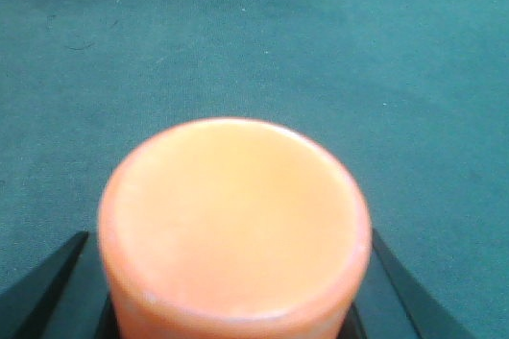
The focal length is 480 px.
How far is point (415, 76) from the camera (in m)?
0.632
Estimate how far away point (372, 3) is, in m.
0.768
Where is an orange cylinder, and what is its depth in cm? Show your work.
Location: (234, 205)
Edges: (100, 247), (371, 247)
Size in pixels = 371 - 100 = 271 px
True size ≈ 4.5 cm
Depth = focal length * true size / size in pixels = 480 * 4.5 / 271 = 8.0 cm
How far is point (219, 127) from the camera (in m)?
0.099
